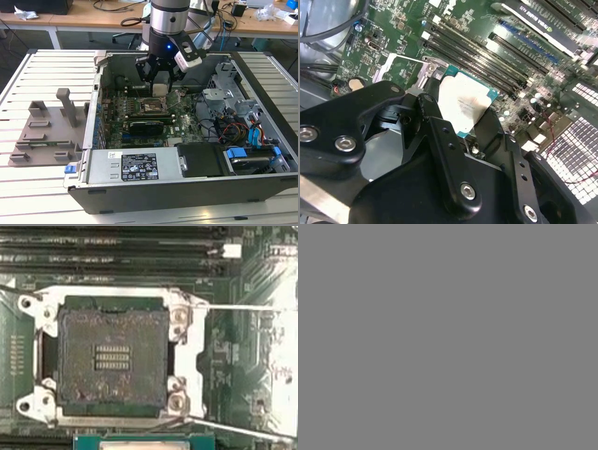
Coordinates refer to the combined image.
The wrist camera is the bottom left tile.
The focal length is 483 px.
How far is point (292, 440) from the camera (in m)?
0.266
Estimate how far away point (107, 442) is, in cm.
15.0
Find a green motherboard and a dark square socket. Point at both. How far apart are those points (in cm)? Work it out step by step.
Green motherboard: at (263, 243), depth ~ 26.3 cm
Dark square socket: at (111, 359), depth ~ 26.1 cm
Gap across the image ~ 10.4 cm
Depth gap = 26.3 - 26.1 = 0.2 cm
Straight-line distance = sqrt(gap across the image**2 + depth gap**2) = sqrt(10.4**2 + 0.2**2) = 10.4 cm
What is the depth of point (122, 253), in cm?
26.0
